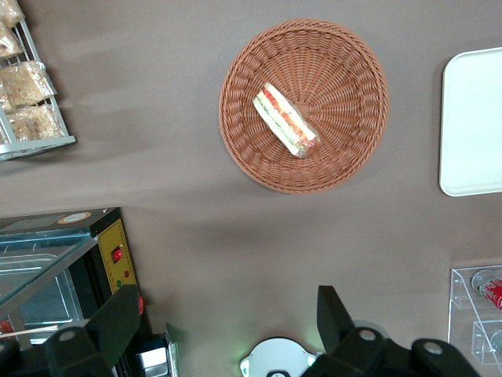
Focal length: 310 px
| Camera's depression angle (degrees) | 75 |
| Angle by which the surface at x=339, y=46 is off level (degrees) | 61 |
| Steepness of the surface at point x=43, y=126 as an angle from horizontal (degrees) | 21 |
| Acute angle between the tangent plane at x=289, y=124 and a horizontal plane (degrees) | 42 |
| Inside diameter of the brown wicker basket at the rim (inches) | 11 |
